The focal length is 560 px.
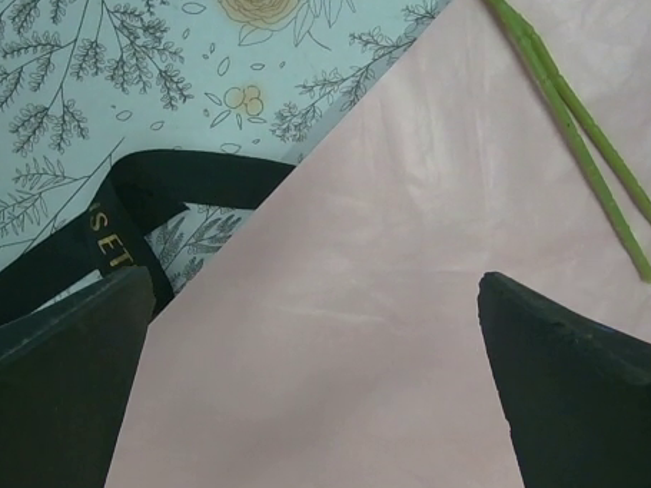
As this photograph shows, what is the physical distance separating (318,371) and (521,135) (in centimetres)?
14.8

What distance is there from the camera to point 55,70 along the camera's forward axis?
24.0 cm

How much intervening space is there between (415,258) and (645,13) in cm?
15.2

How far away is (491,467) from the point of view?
0.30 metres

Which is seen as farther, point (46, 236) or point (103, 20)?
point (46, 236)

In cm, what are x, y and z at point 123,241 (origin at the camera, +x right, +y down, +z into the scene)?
(-8.8, -0.1, 24.4)

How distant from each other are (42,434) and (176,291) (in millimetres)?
178

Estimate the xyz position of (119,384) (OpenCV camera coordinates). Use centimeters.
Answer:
(-4.7, 3.2, 12.9)

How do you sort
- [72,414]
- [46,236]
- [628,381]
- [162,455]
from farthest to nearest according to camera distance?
[162,455], [46,236], [72,414], [628,381]

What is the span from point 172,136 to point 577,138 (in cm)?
18.6

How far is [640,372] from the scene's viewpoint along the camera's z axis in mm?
82

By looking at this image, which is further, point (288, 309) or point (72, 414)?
point (288, 309)

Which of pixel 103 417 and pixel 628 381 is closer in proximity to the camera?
pixel 628 381

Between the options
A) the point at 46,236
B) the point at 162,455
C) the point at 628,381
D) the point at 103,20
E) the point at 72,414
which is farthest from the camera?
the point at 162,455

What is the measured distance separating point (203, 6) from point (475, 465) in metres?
0.27

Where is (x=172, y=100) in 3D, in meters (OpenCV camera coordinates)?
(-0.068, -0.064, 0.247)

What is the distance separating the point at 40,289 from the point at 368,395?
0.17m

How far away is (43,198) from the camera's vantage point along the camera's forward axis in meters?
0.25

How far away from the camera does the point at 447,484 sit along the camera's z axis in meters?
0.30

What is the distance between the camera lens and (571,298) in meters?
0.28

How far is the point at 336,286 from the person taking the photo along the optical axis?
0.869 feet

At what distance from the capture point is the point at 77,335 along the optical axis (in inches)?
4.17

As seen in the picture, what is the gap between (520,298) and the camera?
123 mm
